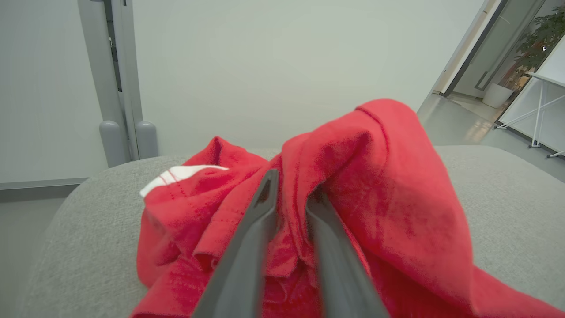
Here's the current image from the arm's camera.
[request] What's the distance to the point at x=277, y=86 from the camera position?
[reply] Roughly 23.0in.
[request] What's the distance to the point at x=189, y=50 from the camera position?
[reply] Roughly 18.0in.
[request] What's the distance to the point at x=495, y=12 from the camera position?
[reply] Roughly 96.2in.
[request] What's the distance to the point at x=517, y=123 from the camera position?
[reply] Roughly 98.6in.
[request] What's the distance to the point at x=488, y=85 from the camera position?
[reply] Roughly 132.6in.
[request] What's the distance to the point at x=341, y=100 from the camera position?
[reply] Roughly 27.3in.
